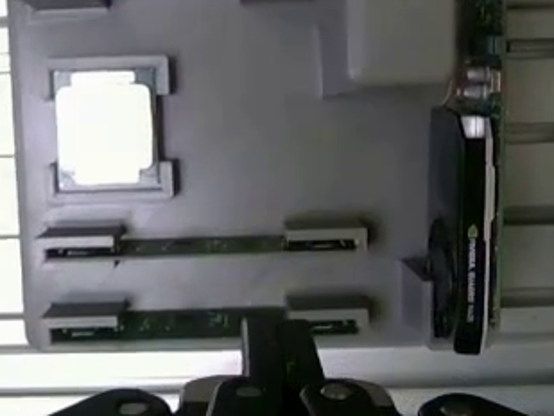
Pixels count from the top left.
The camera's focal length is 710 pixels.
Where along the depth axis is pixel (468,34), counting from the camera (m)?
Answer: about 0.262 m
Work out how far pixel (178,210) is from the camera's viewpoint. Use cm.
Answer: about 32.8 cm
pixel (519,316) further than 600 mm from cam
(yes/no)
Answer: no
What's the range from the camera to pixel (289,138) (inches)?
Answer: about 12.9 in
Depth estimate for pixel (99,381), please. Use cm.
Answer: about 34.3 cm
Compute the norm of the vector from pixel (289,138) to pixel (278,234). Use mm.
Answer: about 45 mm
